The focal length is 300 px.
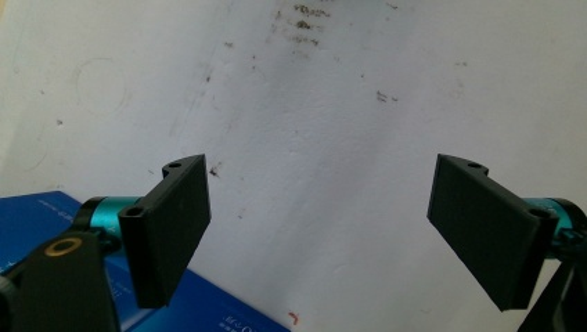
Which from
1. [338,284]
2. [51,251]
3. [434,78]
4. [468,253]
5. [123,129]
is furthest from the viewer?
[123,129]

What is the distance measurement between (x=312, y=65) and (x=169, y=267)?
18.9 centimetres

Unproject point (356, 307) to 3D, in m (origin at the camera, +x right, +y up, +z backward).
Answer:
(0.049, -0.111, -0.235)

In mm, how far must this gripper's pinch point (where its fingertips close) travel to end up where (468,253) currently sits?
53

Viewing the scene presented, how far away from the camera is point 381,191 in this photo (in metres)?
0.23

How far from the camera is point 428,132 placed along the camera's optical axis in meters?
0.22

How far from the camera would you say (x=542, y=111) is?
20.5 cm

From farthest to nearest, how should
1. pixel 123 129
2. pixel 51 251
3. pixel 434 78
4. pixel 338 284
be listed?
1. pixel 123 129
2. pixel 338 284
3. pixel 434 78
4. pixel 51 251

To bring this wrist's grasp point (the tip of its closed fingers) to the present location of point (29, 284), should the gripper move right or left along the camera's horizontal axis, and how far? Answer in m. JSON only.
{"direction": "left", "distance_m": 0.057}

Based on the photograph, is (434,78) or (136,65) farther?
(136,65)

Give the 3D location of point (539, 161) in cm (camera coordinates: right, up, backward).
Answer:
(17.1, 0.4, -20.7)

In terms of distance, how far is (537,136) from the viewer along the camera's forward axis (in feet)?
0.68

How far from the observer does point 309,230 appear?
23.7 centimetres

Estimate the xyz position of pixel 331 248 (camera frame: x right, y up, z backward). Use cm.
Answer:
(3.0, -6.4, -23.5)

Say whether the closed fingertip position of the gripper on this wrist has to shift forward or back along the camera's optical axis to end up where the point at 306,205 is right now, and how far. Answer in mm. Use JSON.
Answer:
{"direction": "forward", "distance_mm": 123}

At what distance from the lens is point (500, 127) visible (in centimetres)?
21.0

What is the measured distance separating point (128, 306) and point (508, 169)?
0.27 metres

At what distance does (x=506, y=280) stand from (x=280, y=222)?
179 mm

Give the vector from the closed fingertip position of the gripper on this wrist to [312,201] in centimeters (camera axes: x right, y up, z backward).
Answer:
(0.5, -2.0, -12.2)

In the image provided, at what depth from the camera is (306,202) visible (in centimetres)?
23.6

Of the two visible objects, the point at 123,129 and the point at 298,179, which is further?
the point at 123,129

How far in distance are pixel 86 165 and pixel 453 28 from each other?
32.0 centimetres

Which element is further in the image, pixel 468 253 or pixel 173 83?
pixel 173 83

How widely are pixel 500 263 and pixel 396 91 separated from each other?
16.6 cm

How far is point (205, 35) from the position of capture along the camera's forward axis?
9.53 inches

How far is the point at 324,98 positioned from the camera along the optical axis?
229 millimetres

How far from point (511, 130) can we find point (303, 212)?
0.523 ft
